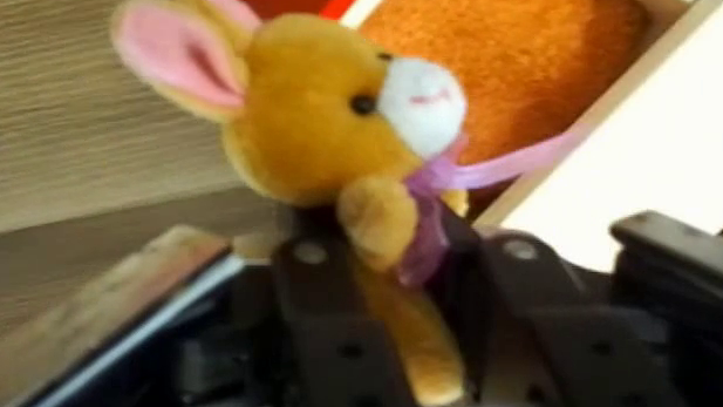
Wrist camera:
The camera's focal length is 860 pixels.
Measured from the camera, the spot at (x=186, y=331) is 11.1 cm away.
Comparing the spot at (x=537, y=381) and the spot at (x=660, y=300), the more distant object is the spot at (x=660, y=300).
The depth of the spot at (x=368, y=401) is 9.4 cm.
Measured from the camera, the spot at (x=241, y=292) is 12.2 cm away.
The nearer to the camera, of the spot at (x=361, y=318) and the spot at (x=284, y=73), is the spot at (x=361, y=318).
